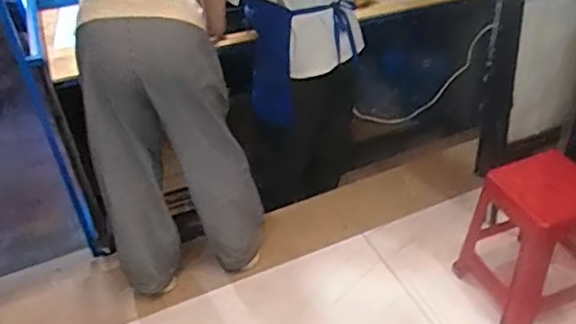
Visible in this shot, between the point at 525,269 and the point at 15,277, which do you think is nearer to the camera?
the point at 525,269

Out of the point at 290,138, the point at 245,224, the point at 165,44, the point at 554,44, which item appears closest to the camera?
the point at 165,44

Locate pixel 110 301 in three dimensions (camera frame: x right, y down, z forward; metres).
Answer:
(-0.546, 0.433, 1.873)

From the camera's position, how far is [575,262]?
159.6 cm

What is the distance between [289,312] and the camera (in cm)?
176.0

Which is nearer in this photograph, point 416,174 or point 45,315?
point 45,315

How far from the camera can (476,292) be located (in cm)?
178.3

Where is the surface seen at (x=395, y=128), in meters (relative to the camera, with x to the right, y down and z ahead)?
(0.512, -0.161, 2.786)

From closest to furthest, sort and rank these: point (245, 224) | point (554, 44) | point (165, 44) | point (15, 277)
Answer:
1. point (165, 44)
2. point (554, 44)
3. point (245, 224)
4. point (15, 277)

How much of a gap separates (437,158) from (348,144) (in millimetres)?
343

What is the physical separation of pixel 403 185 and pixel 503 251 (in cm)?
42.8

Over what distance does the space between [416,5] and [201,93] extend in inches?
47.28

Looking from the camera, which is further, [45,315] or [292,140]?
[292,140]

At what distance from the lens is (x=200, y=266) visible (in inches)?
75.51

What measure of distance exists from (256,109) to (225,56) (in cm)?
22.6

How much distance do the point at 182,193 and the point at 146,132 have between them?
72.0 cm

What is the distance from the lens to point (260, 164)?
226.0 centimetres

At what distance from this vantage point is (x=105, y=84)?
5.040 feet

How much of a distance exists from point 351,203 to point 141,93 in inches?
34.28

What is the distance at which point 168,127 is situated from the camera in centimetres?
168.4

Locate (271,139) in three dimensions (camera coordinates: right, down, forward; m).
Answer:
(-0.058, -0.082, 2.189)

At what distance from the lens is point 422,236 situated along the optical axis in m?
1.987

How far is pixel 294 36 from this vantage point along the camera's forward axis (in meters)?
1.892
